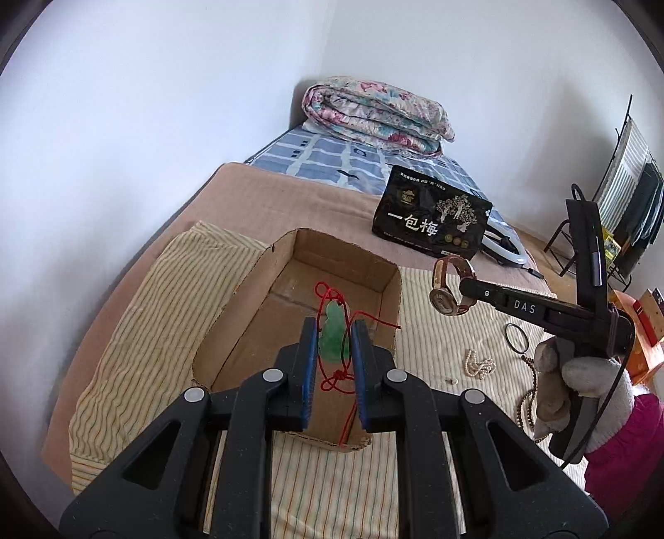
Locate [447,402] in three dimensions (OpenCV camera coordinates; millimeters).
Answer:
(35, 43, 64)

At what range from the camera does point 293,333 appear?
1.000ft

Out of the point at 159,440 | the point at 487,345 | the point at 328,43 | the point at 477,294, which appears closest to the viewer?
the point at 159,440

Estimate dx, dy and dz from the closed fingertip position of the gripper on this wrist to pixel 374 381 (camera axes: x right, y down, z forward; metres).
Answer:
(0.013, 0.003, -0.057)

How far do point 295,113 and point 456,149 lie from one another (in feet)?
3.58

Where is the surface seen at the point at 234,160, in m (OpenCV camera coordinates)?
(-0.278, -0.288, 0.645)

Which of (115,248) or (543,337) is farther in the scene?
(543,337)

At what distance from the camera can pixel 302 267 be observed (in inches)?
15.28

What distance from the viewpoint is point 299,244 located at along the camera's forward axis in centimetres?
38.3

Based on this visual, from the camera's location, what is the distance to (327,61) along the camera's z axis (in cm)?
120.6

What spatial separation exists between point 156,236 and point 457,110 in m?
1.73

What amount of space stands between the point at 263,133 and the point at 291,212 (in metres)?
0.48

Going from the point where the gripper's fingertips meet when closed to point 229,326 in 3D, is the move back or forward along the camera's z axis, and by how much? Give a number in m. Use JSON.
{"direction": "forward", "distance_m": 0.120}

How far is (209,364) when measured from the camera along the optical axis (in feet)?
0.71

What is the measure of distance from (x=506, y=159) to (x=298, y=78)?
1.50 metres

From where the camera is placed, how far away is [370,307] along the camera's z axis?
14.30 inches

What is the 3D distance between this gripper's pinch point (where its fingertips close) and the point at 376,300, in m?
0.26

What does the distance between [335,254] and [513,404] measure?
0.37 m

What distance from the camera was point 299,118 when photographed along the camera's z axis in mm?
1207

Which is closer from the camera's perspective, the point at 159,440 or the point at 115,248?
the point at 159,440

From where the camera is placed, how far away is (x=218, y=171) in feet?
1.80

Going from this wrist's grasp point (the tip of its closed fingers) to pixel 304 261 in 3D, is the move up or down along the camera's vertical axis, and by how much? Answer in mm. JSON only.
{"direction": "up", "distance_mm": 36}

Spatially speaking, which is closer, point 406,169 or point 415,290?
point 415,290

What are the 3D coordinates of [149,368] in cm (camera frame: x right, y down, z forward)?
(-21.1, 12.2, 21.8)

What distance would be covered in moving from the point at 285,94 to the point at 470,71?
1.21 meters

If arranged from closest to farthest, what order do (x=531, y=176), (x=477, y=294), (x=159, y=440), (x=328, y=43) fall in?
(x=159, y=440) < (x=477, y=294) < (x=328, y=43) < (x=531, y=176)

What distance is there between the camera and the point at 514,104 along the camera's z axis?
3.818 feet
